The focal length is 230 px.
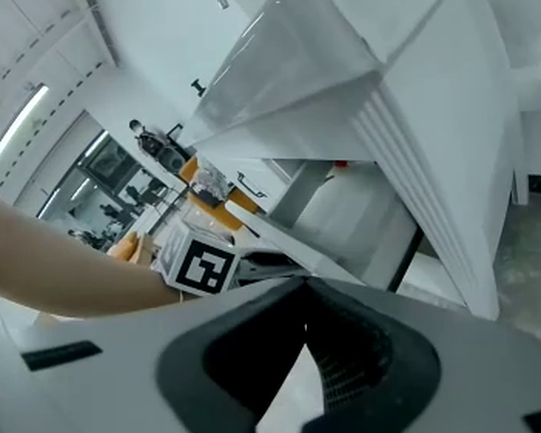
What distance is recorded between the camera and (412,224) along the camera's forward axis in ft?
0.813

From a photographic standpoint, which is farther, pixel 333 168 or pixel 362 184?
pixel 333 168

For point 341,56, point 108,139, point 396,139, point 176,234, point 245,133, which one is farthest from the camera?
point 108,139

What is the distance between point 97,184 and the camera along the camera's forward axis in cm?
391.3

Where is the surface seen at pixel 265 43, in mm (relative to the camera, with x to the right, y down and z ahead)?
(-5, -77, 87)

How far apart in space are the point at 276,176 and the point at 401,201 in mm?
279

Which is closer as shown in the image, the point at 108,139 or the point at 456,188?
the point at 456,188

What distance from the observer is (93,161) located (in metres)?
3.792

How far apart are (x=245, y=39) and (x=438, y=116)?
0.154 m

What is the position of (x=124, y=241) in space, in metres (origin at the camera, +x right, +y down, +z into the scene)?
(-1.415, 0.282, 2.190)

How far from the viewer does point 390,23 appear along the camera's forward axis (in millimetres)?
61

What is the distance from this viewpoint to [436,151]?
0.469 ft

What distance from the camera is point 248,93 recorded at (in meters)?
0.142

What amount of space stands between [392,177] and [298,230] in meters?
0.281

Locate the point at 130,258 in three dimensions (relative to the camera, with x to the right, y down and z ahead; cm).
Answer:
(-125.8, 40.8, 204.9)

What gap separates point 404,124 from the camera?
123 mm

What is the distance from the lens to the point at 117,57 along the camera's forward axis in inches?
118.78

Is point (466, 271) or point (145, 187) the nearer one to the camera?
point (466, 271)

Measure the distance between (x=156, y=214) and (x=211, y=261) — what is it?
431.2 centimetres

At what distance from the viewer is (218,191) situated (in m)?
1.370

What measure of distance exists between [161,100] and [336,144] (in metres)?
4.476

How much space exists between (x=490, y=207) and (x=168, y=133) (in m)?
4.471

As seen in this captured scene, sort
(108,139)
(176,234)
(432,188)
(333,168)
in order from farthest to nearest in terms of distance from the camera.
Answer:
(108,139)
(333,168)
(176,234)
(432,188)
